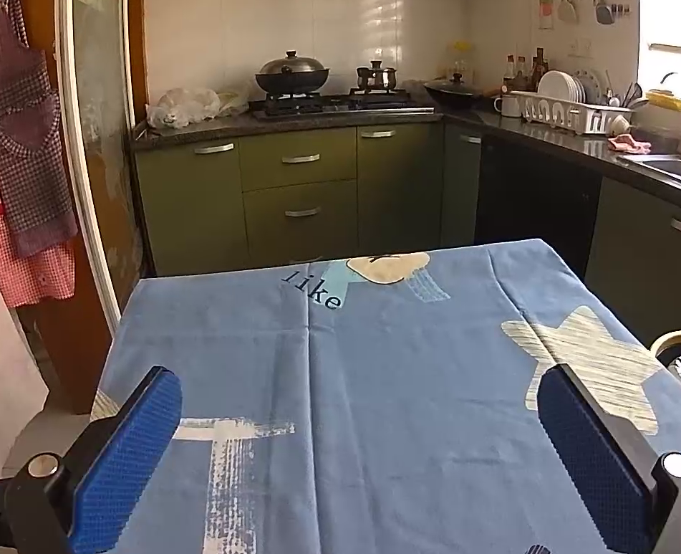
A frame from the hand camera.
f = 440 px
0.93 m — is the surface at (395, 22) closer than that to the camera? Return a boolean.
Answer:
false
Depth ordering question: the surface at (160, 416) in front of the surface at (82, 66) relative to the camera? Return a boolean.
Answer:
true
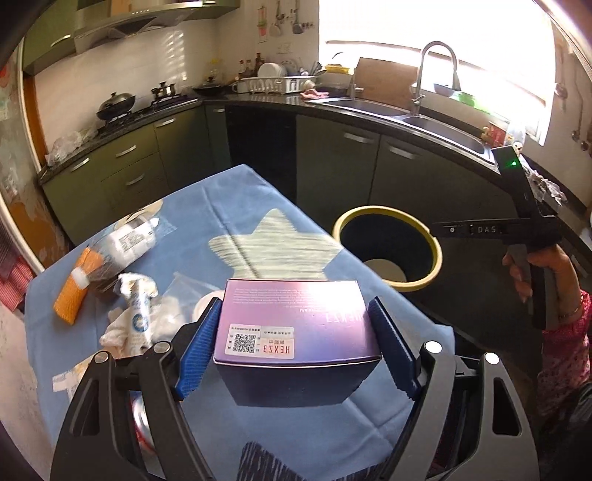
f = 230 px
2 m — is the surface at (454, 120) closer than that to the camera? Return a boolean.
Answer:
true
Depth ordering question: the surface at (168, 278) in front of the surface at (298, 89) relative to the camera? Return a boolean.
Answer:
true
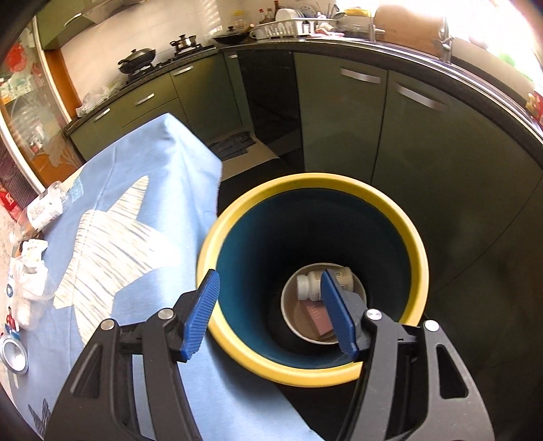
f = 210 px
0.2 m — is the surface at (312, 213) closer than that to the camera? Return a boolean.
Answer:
false
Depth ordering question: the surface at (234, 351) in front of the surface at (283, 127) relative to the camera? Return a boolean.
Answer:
true
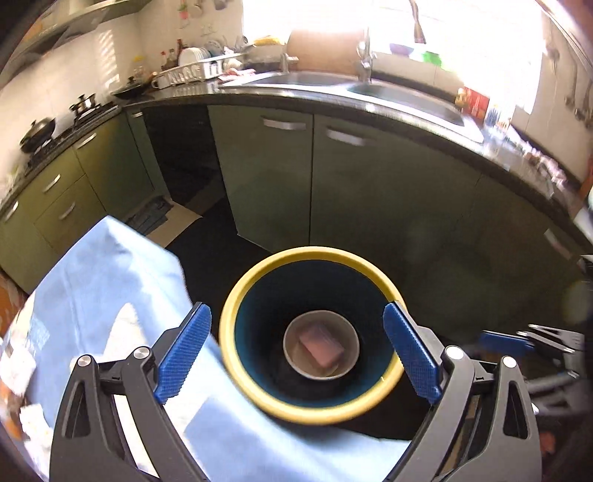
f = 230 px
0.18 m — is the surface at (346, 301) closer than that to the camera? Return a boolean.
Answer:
false
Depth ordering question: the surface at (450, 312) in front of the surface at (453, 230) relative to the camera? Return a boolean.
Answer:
false
